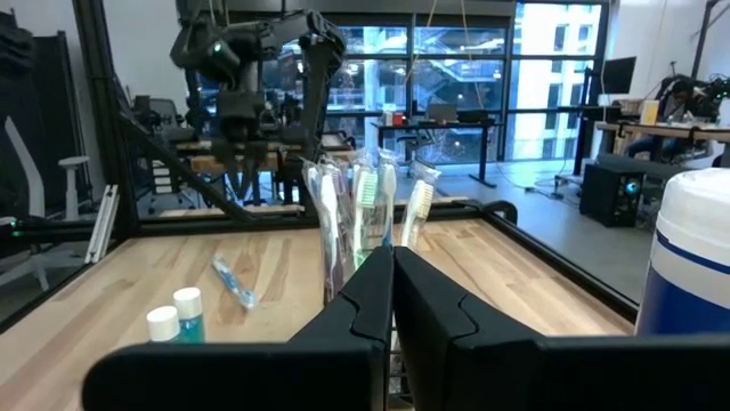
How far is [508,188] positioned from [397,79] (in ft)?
5.740

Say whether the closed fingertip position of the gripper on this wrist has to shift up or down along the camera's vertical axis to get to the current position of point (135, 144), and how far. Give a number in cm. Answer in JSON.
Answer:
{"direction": "up", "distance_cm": 13.2}

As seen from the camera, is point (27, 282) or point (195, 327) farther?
point (27, 282)

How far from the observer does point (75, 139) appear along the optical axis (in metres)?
3.059

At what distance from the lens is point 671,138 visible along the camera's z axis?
2.929m

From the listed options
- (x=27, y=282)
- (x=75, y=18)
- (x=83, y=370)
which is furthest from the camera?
(x=27, y=282)

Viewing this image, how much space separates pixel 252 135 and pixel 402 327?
45.6 cm

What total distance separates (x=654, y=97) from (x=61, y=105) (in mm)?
4694

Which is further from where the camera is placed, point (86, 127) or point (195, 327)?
point (86, 127)

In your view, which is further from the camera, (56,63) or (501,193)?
(501,193)

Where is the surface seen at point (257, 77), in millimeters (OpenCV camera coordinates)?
(-143, -171, 502)

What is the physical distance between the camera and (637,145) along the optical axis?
316.2cm

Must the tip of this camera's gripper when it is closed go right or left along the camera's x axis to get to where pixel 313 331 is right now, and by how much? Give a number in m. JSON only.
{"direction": "left", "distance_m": 0.019}

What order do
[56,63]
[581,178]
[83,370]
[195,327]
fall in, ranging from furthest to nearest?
1. [581,178]
2. [56,63]
3. [83,370]
4. [195,327]

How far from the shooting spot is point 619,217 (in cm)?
283.6

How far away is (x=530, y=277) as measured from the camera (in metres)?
0.537

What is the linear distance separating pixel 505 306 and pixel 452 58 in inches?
170.05

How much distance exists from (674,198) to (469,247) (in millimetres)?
463

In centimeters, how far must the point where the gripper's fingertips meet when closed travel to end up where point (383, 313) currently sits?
4.3

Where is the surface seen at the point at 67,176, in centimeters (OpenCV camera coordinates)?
(-166.9, -15.1, 208.4)

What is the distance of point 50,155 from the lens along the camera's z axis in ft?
9.200

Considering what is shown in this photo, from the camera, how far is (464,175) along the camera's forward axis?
175.38 inches

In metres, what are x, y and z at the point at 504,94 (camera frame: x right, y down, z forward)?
(1.699, -1.304, 4.440)

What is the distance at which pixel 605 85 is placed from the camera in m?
3.517

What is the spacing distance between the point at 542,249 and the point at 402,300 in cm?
58.4

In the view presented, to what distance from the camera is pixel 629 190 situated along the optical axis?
2.784 meters

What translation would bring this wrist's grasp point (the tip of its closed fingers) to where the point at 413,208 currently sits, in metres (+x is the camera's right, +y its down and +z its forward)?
(0.031, -0.014, 0.198)
